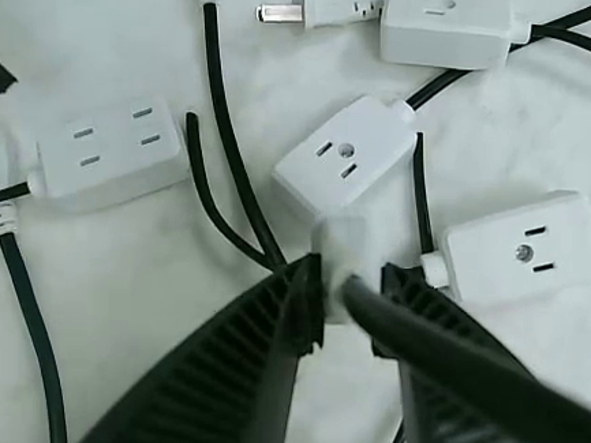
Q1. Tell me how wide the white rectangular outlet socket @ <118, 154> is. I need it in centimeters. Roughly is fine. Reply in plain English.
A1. I'd say 4 cm.

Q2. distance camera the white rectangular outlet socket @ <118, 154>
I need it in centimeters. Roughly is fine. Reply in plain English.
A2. The depth is 23 cm.

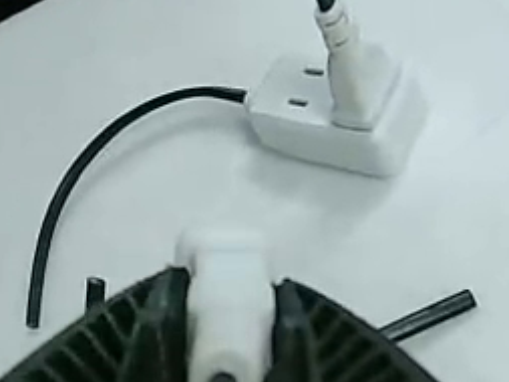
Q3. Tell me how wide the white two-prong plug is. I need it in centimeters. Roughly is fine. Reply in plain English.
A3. I'd say 5 cm.

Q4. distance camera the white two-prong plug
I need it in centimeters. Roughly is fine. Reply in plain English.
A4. The depth is 25 cm.

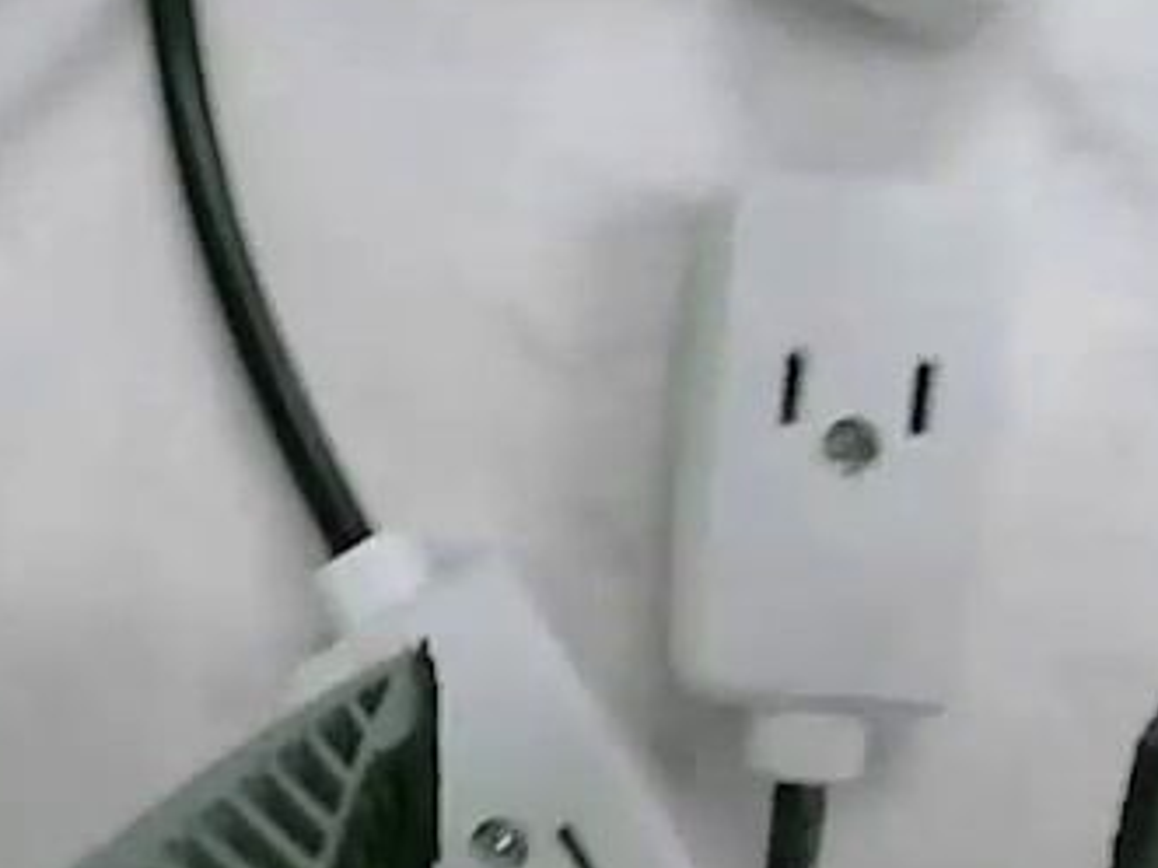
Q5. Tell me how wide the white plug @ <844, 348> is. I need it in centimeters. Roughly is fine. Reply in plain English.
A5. I'd say 3 cm.

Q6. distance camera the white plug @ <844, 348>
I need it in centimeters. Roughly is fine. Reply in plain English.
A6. The depth is 14 cm.

